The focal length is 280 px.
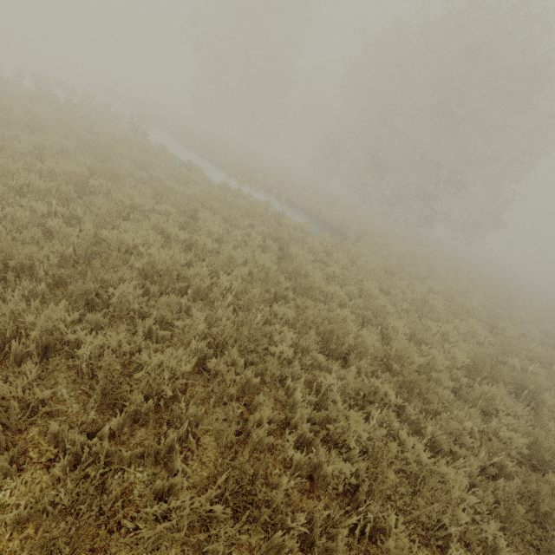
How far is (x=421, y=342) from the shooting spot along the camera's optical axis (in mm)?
7348

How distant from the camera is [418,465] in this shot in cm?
356

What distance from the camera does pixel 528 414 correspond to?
5.95m

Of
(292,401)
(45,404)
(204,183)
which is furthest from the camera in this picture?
(204,183)

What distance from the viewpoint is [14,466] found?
7.22 ft

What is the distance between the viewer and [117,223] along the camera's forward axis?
5.68 metres

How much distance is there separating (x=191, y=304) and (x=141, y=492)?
270 cm

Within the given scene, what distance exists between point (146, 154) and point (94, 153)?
297cm

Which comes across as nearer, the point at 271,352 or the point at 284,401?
the point at 284,401

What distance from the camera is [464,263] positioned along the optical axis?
2094 cm

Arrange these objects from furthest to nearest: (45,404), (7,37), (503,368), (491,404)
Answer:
(7,37)
(503,368)
(491,404)
(45,404)

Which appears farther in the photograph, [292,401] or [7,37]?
[7,37]

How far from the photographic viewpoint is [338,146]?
89.8 ft

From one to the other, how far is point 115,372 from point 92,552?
1348 mm

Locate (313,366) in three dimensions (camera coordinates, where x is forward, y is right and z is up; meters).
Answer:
(4.86, 0.63, -1.56)

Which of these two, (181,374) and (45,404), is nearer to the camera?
(45,404)

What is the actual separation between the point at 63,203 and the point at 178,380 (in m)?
4.98

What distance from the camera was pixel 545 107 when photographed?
2409 cm

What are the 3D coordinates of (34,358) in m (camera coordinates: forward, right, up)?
(2.80, -2.45, -0.82)

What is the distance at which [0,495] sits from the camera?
2152 millimetres

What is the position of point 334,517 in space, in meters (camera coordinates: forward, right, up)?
(2.95, 0.60, -2.55)
